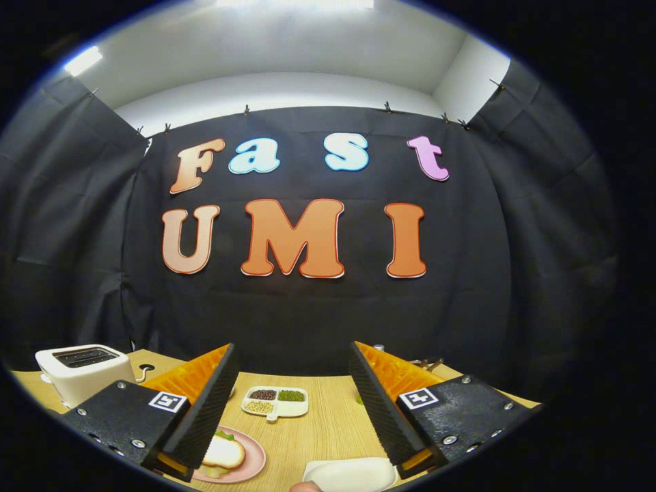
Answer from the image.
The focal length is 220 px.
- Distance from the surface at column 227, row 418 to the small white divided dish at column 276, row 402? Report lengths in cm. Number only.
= 12.8
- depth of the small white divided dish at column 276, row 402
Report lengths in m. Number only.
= 0.392
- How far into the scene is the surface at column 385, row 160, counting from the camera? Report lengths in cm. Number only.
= 93.2
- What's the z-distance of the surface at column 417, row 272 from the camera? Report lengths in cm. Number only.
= 79.2
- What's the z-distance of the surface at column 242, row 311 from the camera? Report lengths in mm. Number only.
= 726
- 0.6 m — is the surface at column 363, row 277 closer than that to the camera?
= No.
